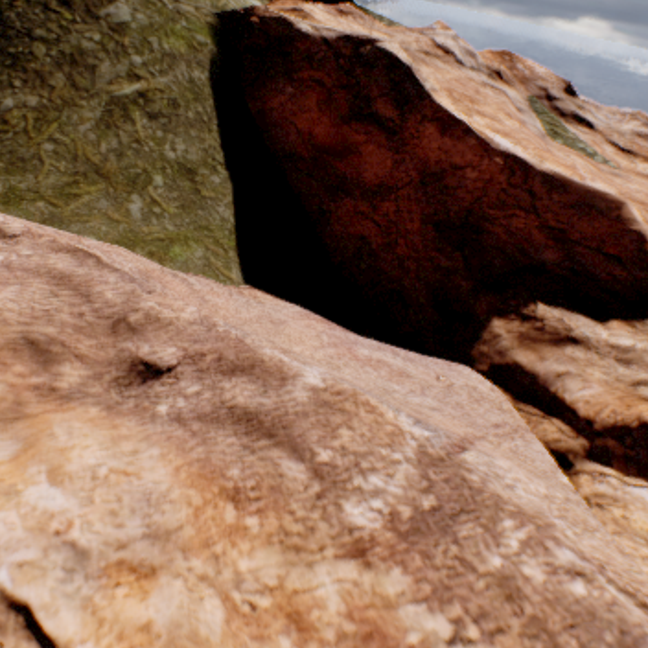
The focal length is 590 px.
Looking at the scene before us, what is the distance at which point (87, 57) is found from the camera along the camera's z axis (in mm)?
23439

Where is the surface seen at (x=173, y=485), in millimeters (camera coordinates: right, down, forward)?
(-3233, 3295, 12842)

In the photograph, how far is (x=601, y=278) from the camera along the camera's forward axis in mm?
26451

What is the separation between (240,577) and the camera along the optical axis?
38.3 feet

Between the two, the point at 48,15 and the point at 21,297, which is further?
the point at 48,15

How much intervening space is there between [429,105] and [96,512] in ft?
65.8

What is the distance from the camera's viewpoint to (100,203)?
70.1ft

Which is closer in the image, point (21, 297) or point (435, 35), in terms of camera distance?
point (21, 297)

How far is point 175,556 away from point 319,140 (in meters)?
19.6

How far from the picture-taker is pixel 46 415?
13.6m

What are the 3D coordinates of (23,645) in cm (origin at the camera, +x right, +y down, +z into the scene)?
(-505, 523, 1025)

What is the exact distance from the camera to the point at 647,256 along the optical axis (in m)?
26.1

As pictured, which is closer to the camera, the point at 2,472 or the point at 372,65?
the point at 2,472

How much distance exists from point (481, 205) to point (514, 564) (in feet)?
52.9

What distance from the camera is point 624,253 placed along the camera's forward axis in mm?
25974

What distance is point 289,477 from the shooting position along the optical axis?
1321 centimetres

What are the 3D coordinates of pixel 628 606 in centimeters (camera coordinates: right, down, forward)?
(546, 500, 1250)

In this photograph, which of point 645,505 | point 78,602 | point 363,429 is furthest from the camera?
point 645,505

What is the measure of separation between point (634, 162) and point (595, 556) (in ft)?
106

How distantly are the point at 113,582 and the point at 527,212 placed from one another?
68.8 ft

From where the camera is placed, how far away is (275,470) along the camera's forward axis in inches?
523

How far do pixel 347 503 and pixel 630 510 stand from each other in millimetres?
11212

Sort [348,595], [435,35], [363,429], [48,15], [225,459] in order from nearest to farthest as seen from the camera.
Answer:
[348,595] < [225,459] < [363,429] < [48,15] < [435,35]
